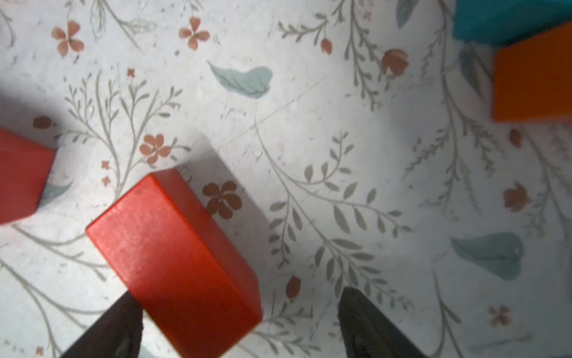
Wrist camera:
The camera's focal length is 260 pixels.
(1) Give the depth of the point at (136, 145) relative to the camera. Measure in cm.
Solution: about 10.1 centimetres
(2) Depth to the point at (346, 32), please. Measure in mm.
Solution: about 113 millimetres
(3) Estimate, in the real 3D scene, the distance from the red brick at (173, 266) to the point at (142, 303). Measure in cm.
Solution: about 1.5 centimetres
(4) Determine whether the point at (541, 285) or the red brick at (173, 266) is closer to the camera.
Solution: the red brick at (173, 266)
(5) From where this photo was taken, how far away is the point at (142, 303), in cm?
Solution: about 7.9 centimetres
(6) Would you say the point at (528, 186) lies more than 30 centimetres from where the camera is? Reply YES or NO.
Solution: NO
